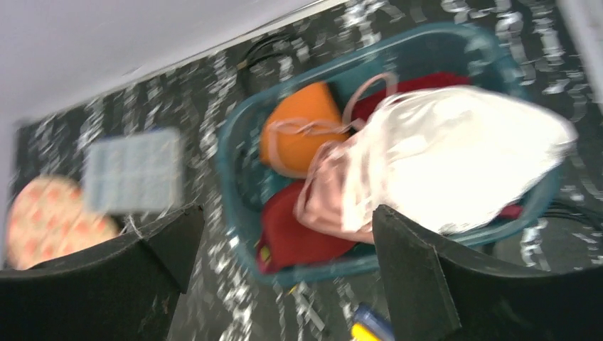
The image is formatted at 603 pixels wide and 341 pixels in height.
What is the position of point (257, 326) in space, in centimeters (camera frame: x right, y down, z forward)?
(-6.5, 22.2, 44.5)

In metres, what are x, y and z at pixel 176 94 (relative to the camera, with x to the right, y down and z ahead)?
(-0.241, -0.153, 0.591)

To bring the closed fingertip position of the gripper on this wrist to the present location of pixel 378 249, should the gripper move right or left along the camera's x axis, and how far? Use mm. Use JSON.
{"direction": "right", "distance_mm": 42}

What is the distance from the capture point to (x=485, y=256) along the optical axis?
0.080 metres

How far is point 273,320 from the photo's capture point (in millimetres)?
438

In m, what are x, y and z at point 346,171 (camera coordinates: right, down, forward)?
(0.052, -0.002, 0.363)

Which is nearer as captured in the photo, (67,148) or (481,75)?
(481,75)

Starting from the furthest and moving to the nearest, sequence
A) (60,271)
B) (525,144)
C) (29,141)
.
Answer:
(29,141), (525,144), (60,271)

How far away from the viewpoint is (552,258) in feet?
1.112

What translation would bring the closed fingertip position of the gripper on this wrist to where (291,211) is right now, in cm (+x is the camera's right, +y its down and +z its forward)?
(-0.6, 3.2, 26.0)

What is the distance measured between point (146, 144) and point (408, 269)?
21.21 inches

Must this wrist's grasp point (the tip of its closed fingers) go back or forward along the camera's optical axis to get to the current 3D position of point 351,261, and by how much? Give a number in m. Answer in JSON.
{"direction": "forward", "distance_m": 0.185}

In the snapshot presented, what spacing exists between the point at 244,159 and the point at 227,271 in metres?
0.177

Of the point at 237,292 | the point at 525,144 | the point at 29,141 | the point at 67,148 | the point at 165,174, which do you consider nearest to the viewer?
the point at 525,144

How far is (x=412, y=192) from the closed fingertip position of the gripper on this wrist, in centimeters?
21.5

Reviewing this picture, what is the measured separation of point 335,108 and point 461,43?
0.161 meters

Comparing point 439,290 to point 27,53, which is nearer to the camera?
point 439,290

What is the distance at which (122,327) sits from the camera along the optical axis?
8.1 centimetres

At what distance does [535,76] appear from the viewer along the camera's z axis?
380 mm

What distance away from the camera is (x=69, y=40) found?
54.7cm

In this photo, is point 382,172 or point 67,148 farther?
point 67,148

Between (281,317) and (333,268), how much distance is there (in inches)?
5.93

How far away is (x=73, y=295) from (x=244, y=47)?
0.553 meters

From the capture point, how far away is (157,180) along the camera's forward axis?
20.22 inches

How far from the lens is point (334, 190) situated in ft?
1.218

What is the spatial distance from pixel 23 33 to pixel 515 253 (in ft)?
2.660

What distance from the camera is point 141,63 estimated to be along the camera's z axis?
2.043 feet
